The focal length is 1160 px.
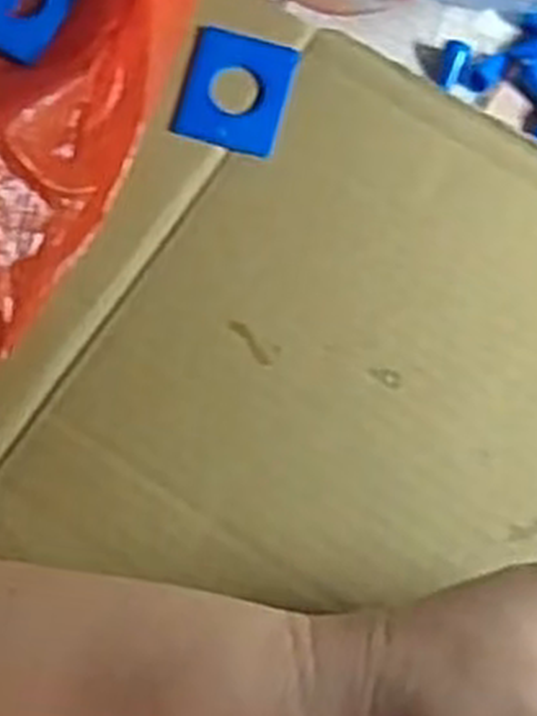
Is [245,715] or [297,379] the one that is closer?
[245,715]

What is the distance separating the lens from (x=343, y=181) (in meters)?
0.371

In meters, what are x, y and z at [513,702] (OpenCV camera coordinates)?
(0.051, 0.071, 0.249)

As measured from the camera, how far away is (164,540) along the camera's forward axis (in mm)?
333

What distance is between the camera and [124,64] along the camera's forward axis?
36.4 centimetres

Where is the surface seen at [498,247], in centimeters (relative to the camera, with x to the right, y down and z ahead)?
(7.3, -3.5, 36.9)

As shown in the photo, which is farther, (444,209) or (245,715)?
(444,209)

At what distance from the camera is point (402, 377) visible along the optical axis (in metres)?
0.355

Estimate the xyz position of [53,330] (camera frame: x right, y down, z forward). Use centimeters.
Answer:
(-6.6, -0.9, 35.3)

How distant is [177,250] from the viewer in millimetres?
363

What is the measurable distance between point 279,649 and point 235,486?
82 millimetres

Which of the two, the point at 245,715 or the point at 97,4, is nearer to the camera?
the point at 245,715

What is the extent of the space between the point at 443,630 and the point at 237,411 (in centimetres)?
10.7

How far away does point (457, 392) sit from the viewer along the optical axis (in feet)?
1.168

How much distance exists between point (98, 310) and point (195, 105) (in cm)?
7.6

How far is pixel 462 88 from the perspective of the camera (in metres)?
0.389

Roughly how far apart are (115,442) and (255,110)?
0.119m

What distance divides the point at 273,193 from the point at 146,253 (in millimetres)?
45

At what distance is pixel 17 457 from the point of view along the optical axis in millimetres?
340

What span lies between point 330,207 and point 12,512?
13.6 centimetres

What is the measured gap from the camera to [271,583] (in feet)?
1.081
